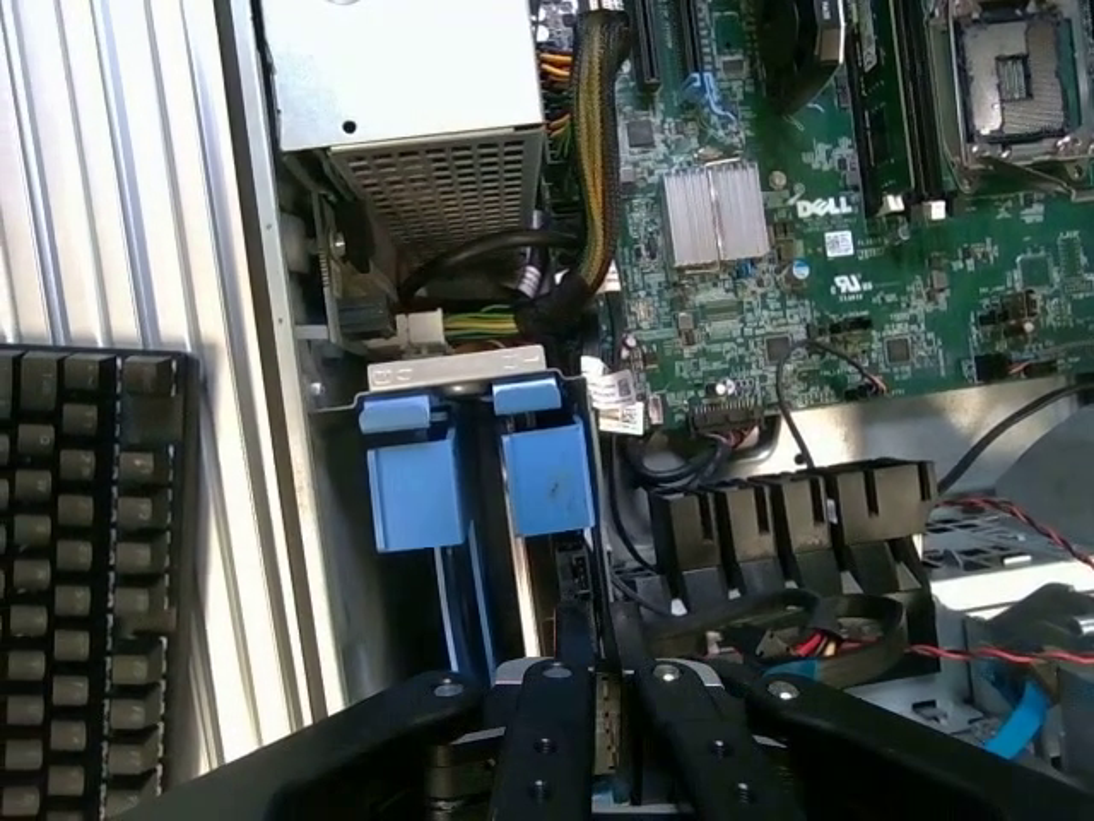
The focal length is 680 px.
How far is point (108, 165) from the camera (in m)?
0.320
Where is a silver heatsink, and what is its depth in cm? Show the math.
Location: (715, 221)
Edges: (707, 166), (722, 262)
Apparent size = sqrt((722 - 707)^2 + (262 - 166)^2) = 97 px
True size ≈ 4.4 cm
Distance = focal length * true size / apparent size = 680 * 4.4 / 97 = 30.8 cm
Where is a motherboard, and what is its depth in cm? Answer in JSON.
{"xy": [857, 175], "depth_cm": 31.7}
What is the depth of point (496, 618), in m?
0.213
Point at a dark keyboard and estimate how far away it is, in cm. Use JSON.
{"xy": [96, 423], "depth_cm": 28.5}
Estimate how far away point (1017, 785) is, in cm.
7.8
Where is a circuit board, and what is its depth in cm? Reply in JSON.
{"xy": [906, 291], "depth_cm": 31.9}
